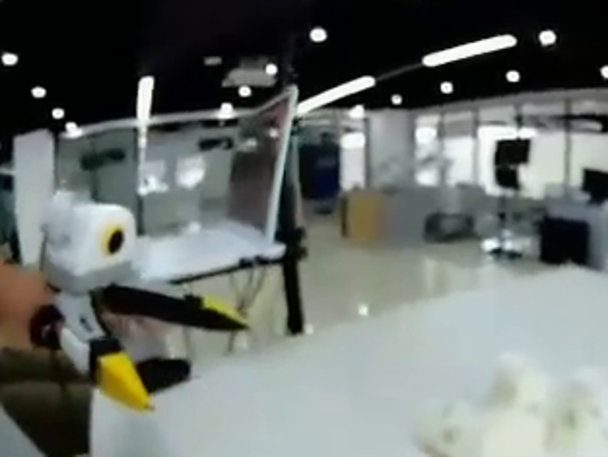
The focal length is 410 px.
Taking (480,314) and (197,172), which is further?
(197,172)

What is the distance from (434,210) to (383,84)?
2.064 metres

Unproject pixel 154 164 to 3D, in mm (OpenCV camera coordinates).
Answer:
(-2404, -1090, 6246)

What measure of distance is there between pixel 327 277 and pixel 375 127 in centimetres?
271.2

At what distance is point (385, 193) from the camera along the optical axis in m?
5.513

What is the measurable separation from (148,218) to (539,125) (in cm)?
598.7

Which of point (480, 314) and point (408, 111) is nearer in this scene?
point (480, 314)

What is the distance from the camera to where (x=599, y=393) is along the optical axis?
26.1 centimetres

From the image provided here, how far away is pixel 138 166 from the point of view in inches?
244.56

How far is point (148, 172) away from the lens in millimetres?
6243

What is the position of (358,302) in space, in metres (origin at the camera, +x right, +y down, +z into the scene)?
(0.460, 0.627, 3.434)

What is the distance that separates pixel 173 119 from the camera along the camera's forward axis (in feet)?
20.344

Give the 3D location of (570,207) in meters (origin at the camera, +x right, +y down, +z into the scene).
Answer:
(2.873, -0.357, 3.860)

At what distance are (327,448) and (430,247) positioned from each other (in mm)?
5262

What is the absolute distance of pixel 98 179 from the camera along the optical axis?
20.177ft

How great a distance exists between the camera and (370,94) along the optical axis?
591.1 centimetres

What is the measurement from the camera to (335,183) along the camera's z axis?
20.111ft

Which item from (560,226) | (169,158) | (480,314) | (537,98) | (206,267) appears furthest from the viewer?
(169,158)

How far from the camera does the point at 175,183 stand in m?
6.317

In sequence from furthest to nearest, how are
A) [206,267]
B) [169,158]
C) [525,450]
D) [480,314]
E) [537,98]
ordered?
[169,158]
[537,98]
[480,314]
[206,267]
[525,450]

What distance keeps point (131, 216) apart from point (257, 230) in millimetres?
328

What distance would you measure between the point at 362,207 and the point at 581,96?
11.650 feet

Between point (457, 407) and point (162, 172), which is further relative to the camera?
point (162, 172)
